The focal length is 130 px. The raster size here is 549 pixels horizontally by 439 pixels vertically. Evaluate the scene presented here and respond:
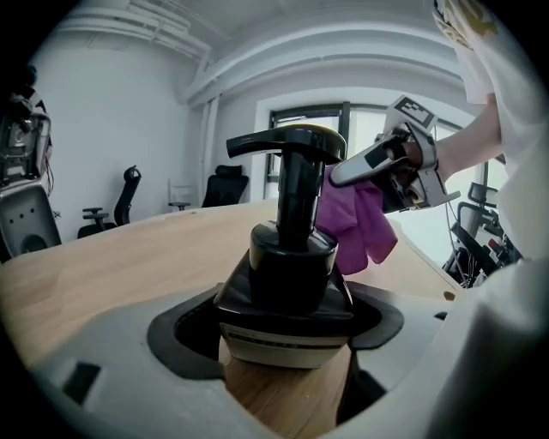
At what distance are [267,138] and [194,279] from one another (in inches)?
6.76

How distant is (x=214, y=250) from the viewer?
0.681 feet

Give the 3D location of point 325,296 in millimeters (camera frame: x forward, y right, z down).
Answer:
(87, 35, 57)

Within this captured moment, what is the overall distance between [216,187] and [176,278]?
145.3 cm

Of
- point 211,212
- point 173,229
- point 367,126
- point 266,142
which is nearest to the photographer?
point 266,142

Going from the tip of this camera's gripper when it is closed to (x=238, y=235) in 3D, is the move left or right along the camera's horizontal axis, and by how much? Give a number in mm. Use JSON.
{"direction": "left", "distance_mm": 97}

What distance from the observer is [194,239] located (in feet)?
0.772

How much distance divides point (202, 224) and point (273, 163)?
145.9cm

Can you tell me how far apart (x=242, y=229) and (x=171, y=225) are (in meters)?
0.199

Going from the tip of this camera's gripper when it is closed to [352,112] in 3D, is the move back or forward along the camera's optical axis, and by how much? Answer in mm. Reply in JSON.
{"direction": "forward", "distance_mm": 898}

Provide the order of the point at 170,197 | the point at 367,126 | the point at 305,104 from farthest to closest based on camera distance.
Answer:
the point at 170,197 > the point at 305,104 > the point at 367,126

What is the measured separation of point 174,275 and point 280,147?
0.192m

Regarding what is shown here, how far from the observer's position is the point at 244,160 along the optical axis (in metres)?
1.419

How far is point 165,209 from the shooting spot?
147.4 cm

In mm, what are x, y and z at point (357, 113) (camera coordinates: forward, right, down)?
(1006, 811, -1116)

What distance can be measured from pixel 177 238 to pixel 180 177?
1.919 m

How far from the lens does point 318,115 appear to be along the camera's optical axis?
3.785 ft

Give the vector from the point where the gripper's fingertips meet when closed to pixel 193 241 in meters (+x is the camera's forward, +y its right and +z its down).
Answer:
(0.119, -0.178, -0.012)

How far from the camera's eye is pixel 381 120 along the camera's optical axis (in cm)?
90.8

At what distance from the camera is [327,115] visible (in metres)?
1.112

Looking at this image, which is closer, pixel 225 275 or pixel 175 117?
pixel 225 275

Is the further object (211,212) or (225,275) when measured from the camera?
(211,212)

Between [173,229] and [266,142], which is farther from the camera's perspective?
[173,229]

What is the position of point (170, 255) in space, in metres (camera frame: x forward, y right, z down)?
(0.175, -0.181, 0.058)

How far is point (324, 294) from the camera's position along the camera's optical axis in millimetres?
87

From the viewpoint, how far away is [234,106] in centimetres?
132.0

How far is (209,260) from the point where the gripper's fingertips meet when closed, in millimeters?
134
